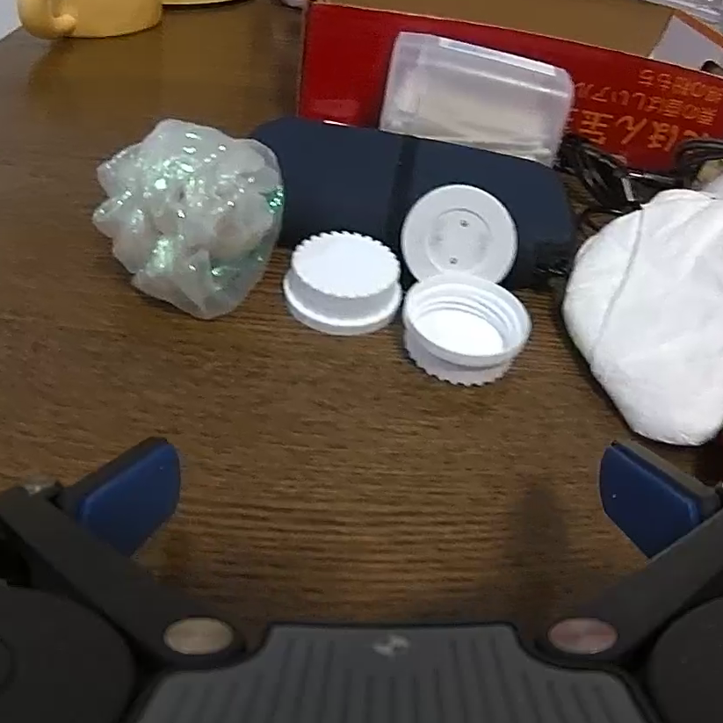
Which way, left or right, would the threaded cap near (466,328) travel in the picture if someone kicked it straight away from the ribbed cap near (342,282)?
Right

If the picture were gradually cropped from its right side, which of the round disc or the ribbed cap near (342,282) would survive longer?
The ribbed cap

